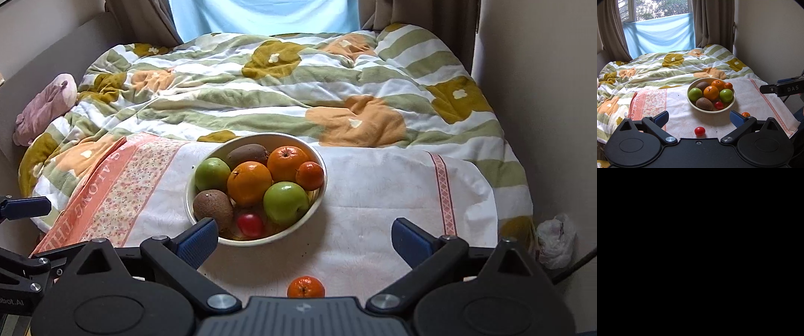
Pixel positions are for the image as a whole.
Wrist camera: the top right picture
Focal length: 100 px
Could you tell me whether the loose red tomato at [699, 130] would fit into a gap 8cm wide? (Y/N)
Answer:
Y.
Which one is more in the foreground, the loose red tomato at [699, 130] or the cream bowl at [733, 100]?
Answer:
The loose red tomato.
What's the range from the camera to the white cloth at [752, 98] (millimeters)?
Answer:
392mm.
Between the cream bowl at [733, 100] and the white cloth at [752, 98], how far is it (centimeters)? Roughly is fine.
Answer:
13cm.
